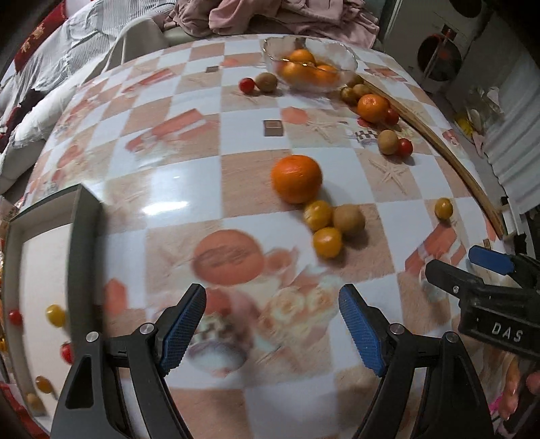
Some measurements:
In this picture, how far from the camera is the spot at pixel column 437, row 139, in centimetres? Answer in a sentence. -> Looking through the camera, the spot at pixel column 437, row 139 is about 20.0 centimetres away.
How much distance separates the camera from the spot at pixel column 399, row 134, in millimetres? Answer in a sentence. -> Looking through the camera, the spot at pixel column 399, row 134 is about 207 millimetres away.
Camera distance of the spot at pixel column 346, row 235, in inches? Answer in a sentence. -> The camera sees the spot at pixel column 346, row 235 at a depth of 5.8 inches.
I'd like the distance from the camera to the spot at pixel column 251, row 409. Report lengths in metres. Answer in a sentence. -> The estimated depth of the spot at pixel column 251, row 409 from the camera is 0.108 metres.
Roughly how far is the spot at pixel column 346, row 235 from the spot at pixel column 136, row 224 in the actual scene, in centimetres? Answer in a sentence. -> Between the spot at pixel column 346, row 235 and the spot at pixel column 136, row 224, the distance is 17.1 centimetres.
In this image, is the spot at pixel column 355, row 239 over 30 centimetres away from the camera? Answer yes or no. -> No.
